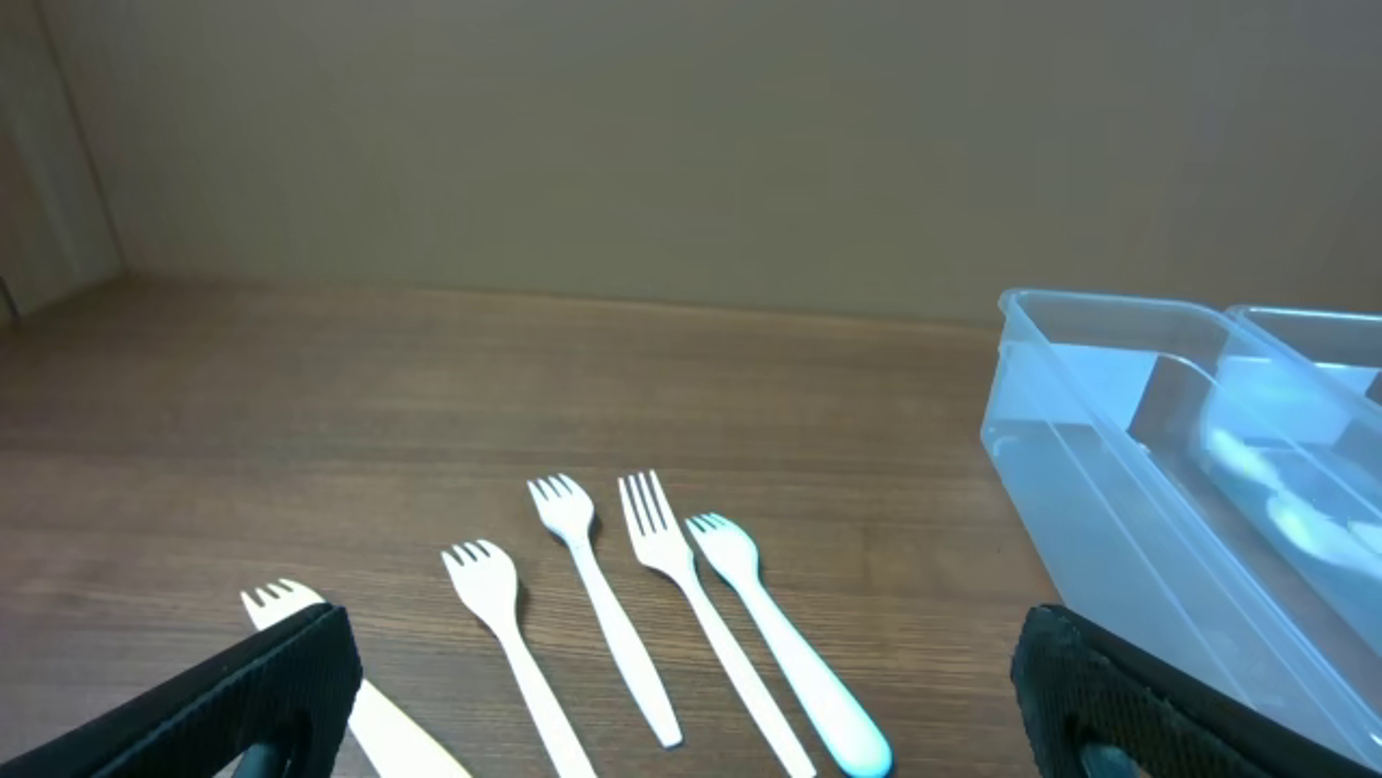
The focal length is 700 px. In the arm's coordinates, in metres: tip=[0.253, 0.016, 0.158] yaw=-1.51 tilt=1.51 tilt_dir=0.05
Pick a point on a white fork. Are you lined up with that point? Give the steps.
White fork: pixel (659, 543)
Spot straight below the gripper: below the image
Error right in the image ≈ -0.005 m
Error up in the image ≈ 0.202 m
Image right, in the arm's axes = (cos(yaw), sin(yaw)) = (cos(-1.51), sin(-1.51)) = (0.061, -0.998)
Image up, in the arm's axes = (-sin(yaw), cos(yaw)) = (0.998, 0.061)
Move = error right * image right + error up * image up = -0.005 * (0.061, -0.998) + 0.202 * (0.998, 0.061) = (0.201, 0.017) m
New position = tip + move = (0.253, 0.016) + (0.201, 0.017) = (0.454, 0.033) m
Distance to move = sqrt(0.201^2 + 0.017^2) = 0.202 m
Lined up (within 0.02 m)? 0.202 >= 0.02, so no
